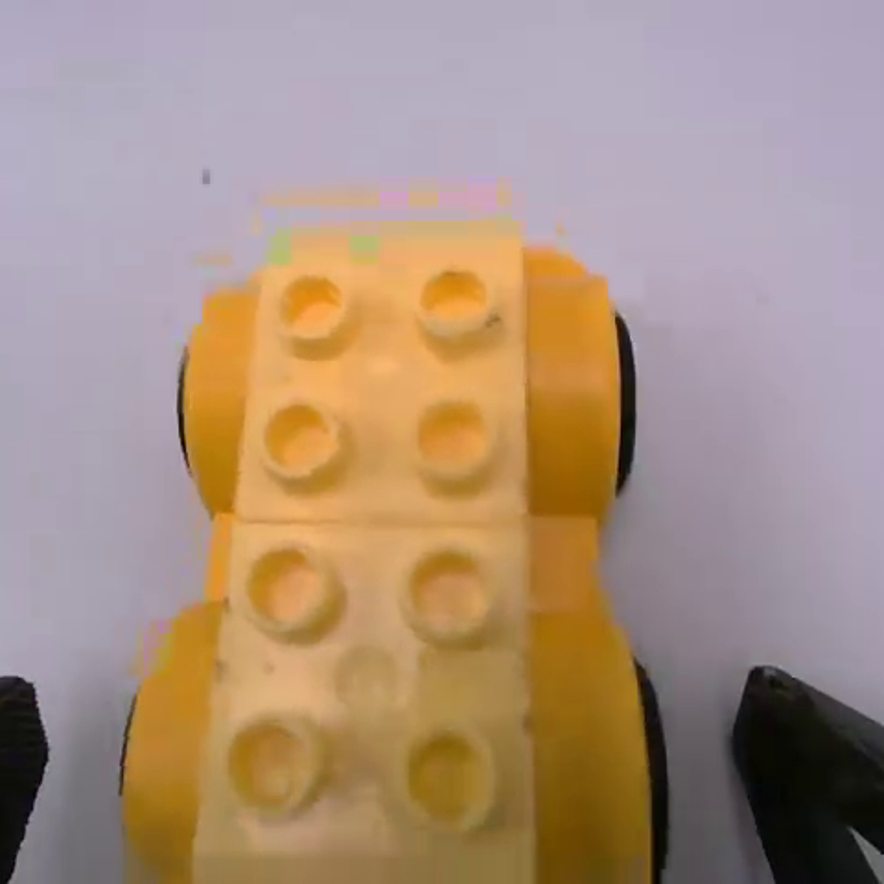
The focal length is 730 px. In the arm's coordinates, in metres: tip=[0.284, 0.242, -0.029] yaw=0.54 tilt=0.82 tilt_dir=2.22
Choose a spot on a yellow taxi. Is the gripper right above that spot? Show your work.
Yellow taxi: at (380, 553)
Where the gripper would land: (386, 715)
Gap right in the picture ≈ 0.003 m
Gap up in the picture ≈ 0.015 m
Picture right, in the arm's axes = (cos(yaw), sin(yaw)) = (cos(0.54), sin(0.54)) = (0.858, 0.514)
Picture up, in the arm's axes = (-sin(yaw), cos(yaw)) = (-0.514, 0.858)
Move = gap right * picture right + gap up * picture up = 0.003 * (0.858, 0.514) + 0.015 * (-0.514, 0.858) = (-0.005, 0.014) m
Target = tip + move = (0.284, 0.242) + (-0.005, 0.014) = (0.279, 0.256) m
Length of the move = sqrt((-0.005)^2 + 0.014^2) = 0.015 m
Lined up (within 0.02 m)? 0.015 < 0.02, so yes
